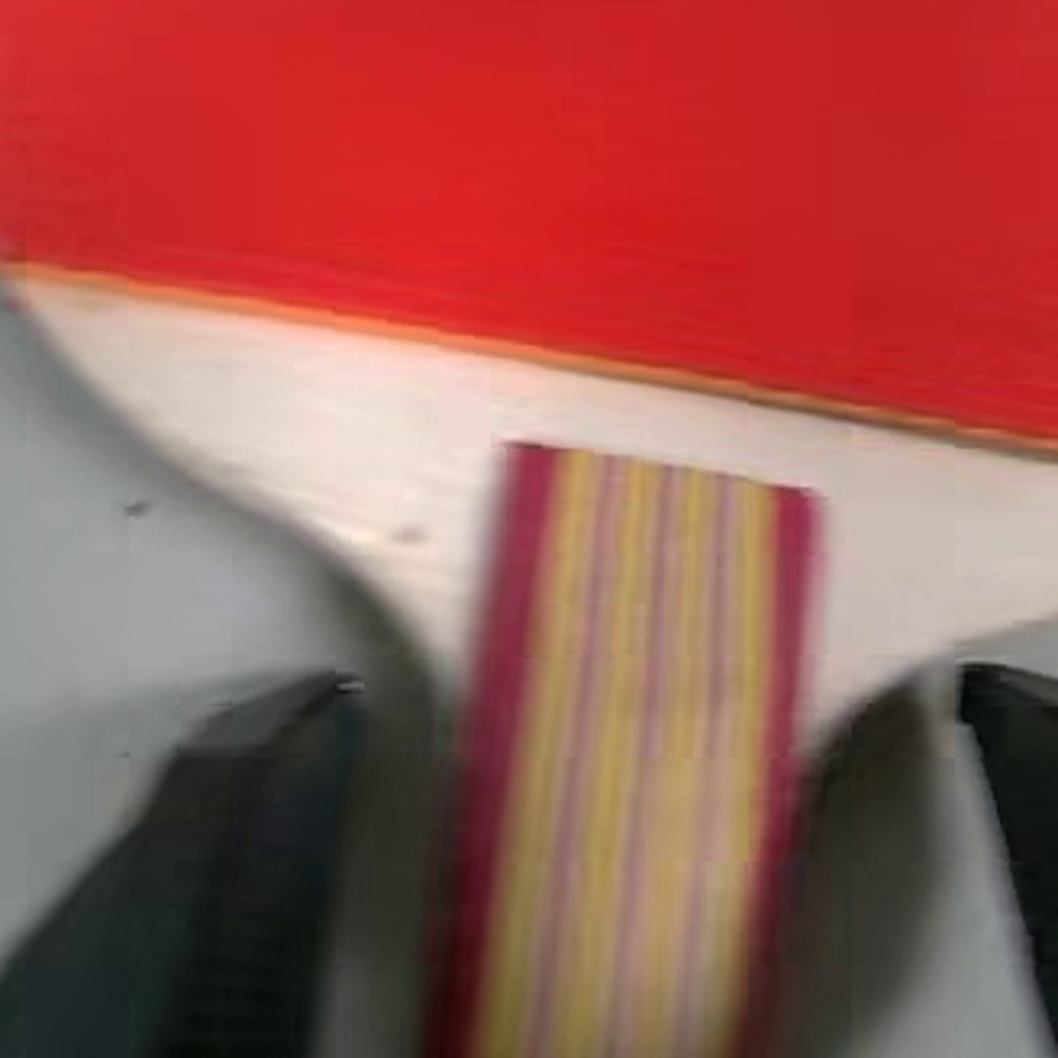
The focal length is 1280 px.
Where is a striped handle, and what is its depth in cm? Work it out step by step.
Position in the image: (620, 801)
Endpoints: (451, 899), (766, 951)
Apparent size = √((766 - 451)² + (951 - 899)²) = 319 px
Physical size ≈ 2.2 cm
Distance = focal length × physical size / apparent size = 1280 × 2.2 / 319 = 8.8 cm
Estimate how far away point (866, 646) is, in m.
0.10
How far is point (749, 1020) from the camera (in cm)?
8.6
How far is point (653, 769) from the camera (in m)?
0.09
